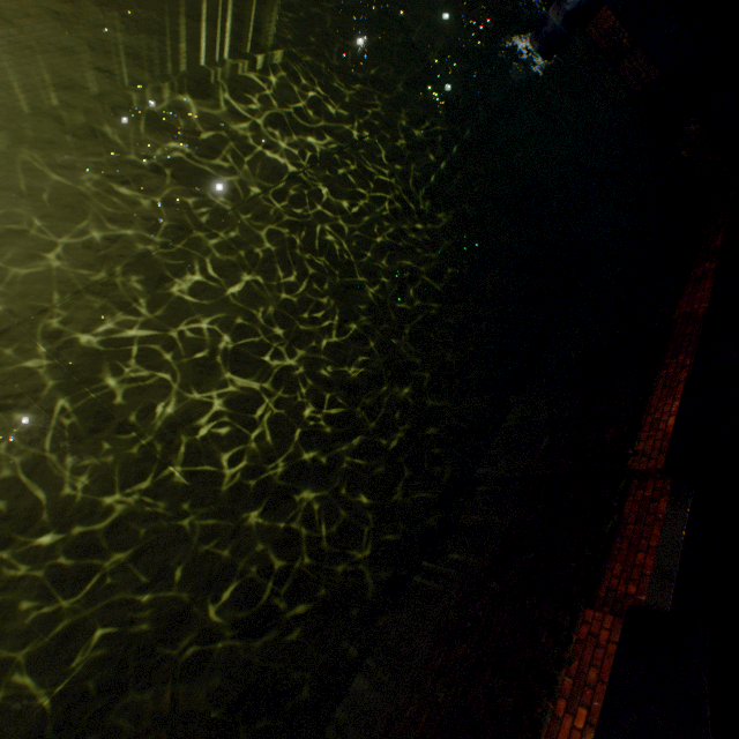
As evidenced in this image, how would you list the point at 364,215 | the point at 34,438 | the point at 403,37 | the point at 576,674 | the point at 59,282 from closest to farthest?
the point at 576,674 < the point at 34,438 < the point at 59,282 < the point at 364,215 < the point at 403,37

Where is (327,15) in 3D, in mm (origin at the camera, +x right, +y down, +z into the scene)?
(-1228, -10311, 10766)

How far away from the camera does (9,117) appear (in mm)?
5730

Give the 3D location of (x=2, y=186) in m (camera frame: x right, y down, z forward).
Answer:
(-5.76, -2.88, 5.81)

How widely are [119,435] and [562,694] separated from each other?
659 centimetres

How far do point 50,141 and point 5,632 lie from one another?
7399 mm

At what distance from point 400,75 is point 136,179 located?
855cm

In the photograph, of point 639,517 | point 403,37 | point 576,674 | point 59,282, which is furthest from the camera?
point 403,37

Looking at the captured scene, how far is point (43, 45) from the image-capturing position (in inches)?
211

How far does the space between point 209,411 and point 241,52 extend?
7.79 meters

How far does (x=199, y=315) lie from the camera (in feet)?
23.6

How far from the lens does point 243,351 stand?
7340 mm

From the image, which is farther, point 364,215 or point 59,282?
point 364,215

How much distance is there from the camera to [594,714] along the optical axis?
3084mm

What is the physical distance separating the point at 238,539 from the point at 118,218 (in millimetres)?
6108

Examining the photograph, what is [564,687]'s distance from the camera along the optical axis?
11.1 feet

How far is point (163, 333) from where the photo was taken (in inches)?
268

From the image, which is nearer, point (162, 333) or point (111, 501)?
point (111, 501)

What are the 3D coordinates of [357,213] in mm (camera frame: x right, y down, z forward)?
(-316, -4082, 9641)

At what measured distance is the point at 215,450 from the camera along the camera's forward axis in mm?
6516

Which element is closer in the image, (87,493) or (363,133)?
(87,493)

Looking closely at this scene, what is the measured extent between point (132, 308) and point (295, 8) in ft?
33.4

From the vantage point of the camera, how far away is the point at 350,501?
696 centimetres
